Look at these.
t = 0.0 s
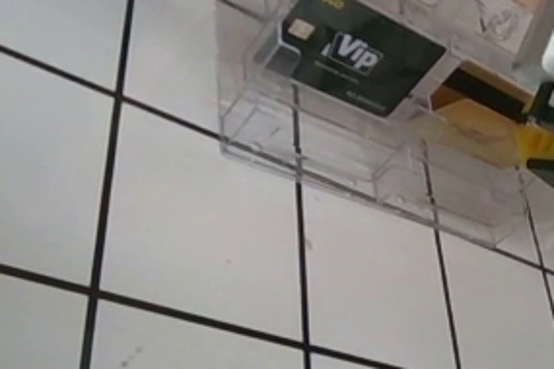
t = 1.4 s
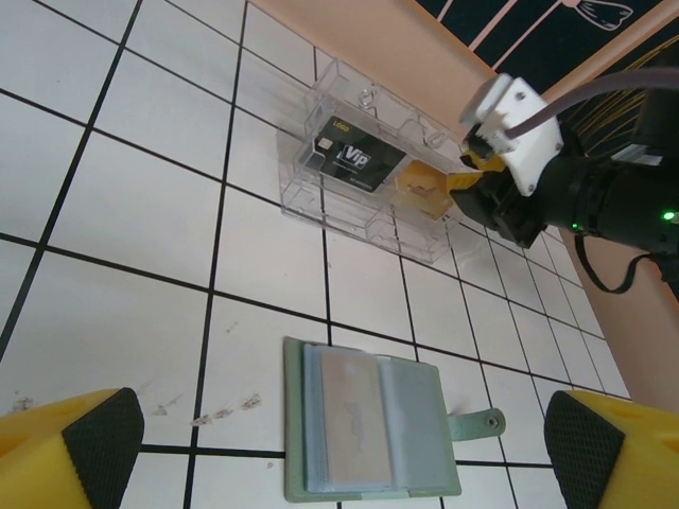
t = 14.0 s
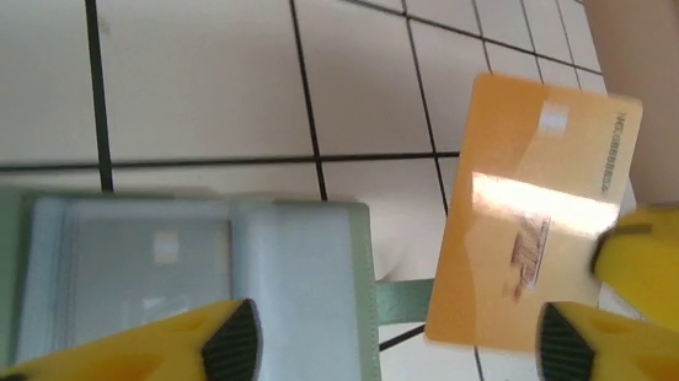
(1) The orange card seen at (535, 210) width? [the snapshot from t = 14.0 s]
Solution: 4.8 cm
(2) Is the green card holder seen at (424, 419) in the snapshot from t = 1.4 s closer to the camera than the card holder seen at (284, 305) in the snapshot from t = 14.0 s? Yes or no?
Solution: no
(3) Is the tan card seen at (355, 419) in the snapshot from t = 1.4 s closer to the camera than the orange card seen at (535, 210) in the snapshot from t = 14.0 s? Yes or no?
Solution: no
